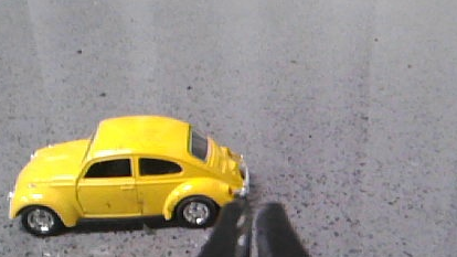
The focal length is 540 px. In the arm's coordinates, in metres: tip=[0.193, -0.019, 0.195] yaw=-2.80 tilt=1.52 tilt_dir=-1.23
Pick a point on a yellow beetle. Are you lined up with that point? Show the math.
Yellow beetle: at (142, 164)
Spot straight below the gripper: below the image
Gap right in the image ≈ -0.050 m
Gap up in the image ≈ 0.112 m
Image right, in the arm's axes = (cos(yaw), sin(yaw)) = (cos(-2.80), sin(-2.80)) = (-0.942, -0.335)
Image up, in the arm's axes = (-sin(yaw), cos(yaw)) = (0.335, -0.942)
Move = gap right × image right + gap up × image up = -0.050 × (-0.942, -0.335) + 0.112 × (0.335, -0.942) = (0.085, -0.089) m
Goal = tip + move = (0.193, -0.019) + (0.085, -0.089) = (0.278, -0.108) m
Length of the move = √(0.085² + (-0.089)²) = 0.123 m
Lined up (within 0.02 m)? 0.123 ≥ 0.02, so no
